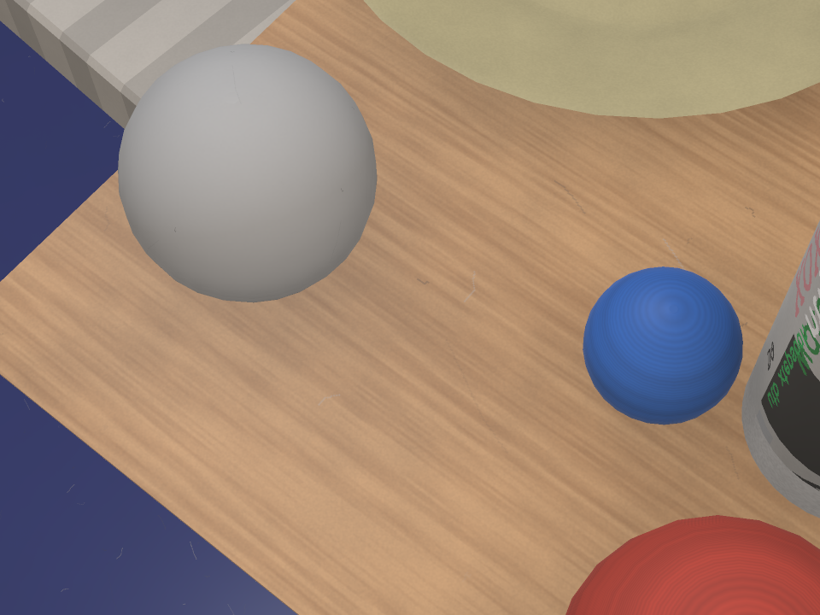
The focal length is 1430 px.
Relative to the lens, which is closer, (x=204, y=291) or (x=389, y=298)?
(x=204, y=291)

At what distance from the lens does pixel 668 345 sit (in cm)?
34.2

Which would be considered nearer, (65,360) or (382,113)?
(65,360)

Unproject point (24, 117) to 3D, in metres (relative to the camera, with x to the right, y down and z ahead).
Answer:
(-0.376, -0.185, 1.399)

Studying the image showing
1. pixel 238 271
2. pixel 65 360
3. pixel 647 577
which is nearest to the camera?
pixel 647 577

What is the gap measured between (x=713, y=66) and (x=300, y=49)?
122 mm

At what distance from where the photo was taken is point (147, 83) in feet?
1.410

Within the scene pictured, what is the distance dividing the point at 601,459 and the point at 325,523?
7.3cm

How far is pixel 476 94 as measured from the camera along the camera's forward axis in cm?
42.4

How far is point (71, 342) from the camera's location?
388mm

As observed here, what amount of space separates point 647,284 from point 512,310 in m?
0.050

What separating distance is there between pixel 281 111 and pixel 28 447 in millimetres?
957

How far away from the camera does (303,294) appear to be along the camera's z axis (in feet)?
1.292

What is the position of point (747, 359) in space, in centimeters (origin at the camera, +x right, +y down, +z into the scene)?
(9.0, 1.4, 38.2)

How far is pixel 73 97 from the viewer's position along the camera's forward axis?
55.45 inches

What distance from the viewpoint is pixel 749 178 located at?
409 mm

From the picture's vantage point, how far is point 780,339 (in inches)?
13.04

